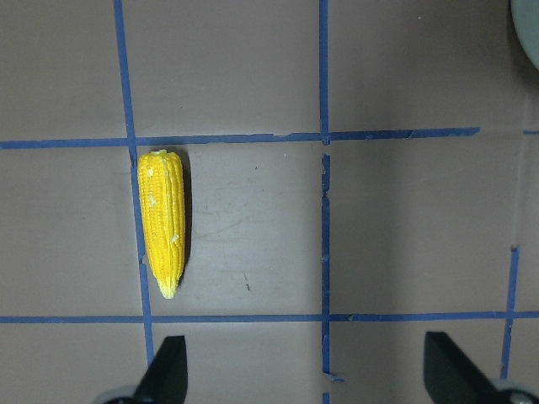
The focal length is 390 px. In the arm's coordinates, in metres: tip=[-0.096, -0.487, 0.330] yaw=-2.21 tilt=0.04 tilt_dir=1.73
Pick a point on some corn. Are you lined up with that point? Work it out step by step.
Corn: pixel (160, 172)
Spot straight below the gripper: (290, 211)
Offset right in the image ≈ -0.148 m
Offset up in the image ≈ 0.055 m
Image right, in the arm's axes = (cos(yaw), sin(yaw)) = (cos(-2.21), sin(-2.21)) = (-0.597, -0.803)
Image up, in the arm's axes = (-sin(yaw), cos(yaw)) = (0.803, -0.597)
Move = offset right · image right + offset up · image up = -0.148 · (-0.597, -0.803) + 0.055 · (0.803, -0.597) = (0.133, 0.086) m
New position = tip + move = (-0.096, -0.487) + (0.133, 0.086) = (0.037, -0.401) m
Distance to move = √(0.133² + 0.086²) = 0.158 m
Lined up (within 0.02 m)? 0.158 ≥ 0.02, so no
